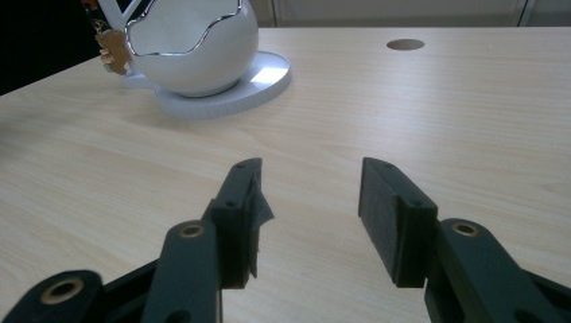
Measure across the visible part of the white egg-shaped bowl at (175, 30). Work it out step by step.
Real size ≈ 12.6 cm
Opposite edges: (128, 48), (256, 48)
Size in pixels = 256 − 128 = 128 px
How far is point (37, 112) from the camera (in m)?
0.381
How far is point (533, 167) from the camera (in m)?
0.195
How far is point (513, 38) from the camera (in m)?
0.379
